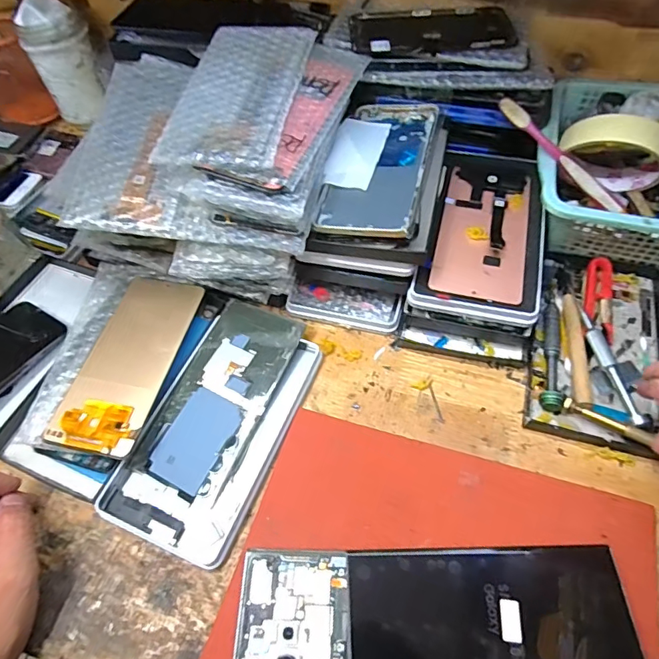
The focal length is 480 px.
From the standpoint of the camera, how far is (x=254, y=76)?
1.188 ft

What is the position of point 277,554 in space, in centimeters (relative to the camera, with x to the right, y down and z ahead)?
(-3.4, 14.7, 31.1)

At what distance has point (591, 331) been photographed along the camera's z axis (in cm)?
37.9

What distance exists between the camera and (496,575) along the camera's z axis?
28.7 cm

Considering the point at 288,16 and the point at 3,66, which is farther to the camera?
the point at 3,66

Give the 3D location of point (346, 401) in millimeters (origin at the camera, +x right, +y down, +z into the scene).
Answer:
(14, 58, 382)

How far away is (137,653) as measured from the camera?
295mm

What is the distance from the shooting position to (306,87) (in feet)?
1.218

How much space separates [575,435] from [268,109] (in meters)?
0.320

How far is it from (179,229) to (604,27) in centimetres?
41.0

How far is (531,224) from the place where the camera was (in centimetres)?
41.0

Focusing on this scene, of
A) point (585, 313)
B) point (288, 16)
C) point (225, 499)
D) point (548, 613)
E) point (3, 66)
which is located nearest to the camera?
point (548, 613)

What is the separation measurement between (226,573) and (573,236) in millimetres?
378

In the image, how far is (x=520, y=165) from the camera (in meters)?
0.445

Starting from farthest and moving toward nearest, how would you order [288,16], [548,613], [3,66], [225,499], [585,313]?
[3,66] → [288,16] → [585,313] → [225,499] → [548,613]

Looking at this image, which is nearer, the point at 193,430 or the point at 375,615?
the point at 375,615

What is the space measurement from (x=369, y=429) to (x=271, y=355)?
3.90 inches

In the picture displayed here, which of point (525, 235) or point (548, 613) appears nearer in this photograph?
point (548, 613)

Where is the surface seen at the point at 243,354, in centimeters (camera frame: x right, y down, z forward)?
(-7.1, 2.1, 39.3)

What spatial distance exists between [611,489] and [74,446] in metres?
0.383

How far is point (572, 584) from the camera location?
282mm

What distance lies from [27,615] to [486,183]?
0.470 meters

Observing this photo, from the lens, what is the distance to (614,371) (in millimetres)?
361
